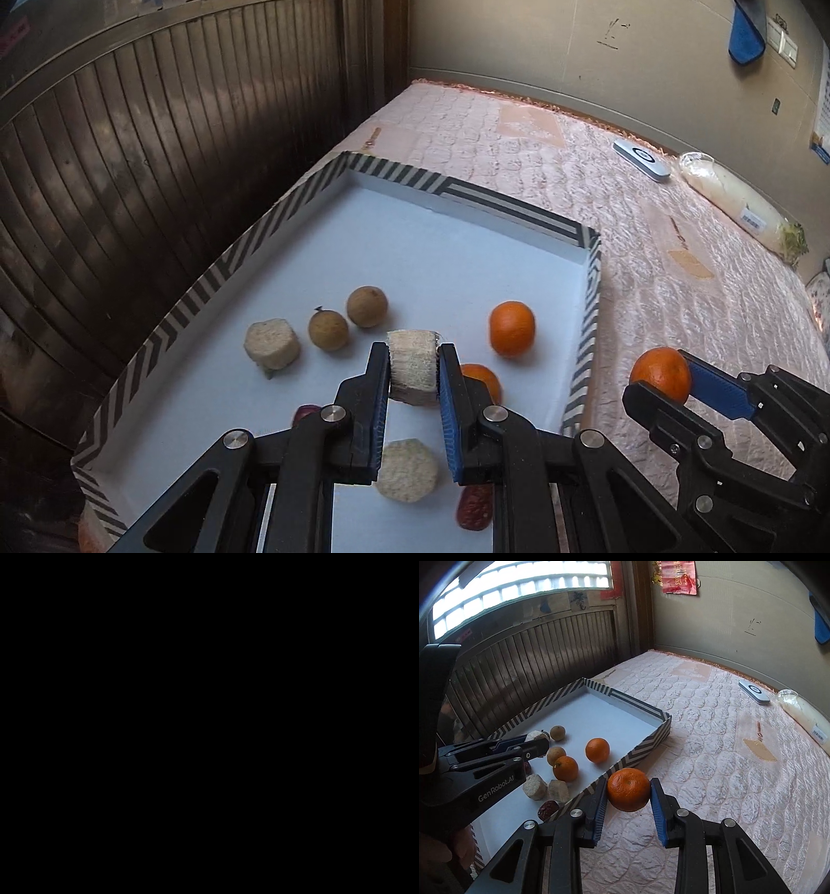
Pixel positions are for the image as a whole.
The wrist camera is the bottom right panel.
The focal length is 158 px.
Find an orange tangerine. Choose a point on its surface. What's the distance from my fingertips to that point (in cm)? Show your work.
Where the fingertips would meet: at (626, 786), depth ~ 12.9 cm
Orange tangerine: at (628, 789), depth ~ 10.3 cm
Forward = object depth - fingertip depth = 10.3 - 12.9 = -2.6 cm
Right of the fingertips ~ 0.1 cm
Down from the fingertips ~ -0.5 cm
Straight-line distance = sqrt(forward**2 + right**2 + down**2) = sqrt((-2.6)**2 + 0.1**2 + (-0.5)**2) = 2.6 cm
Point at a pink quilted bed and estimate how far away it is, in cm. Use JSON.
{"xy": [714, 765], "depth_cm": 18.7}
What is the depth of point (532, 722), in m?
0.276
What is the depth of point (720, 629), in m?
0.449
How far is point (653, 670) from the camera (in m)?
0.405
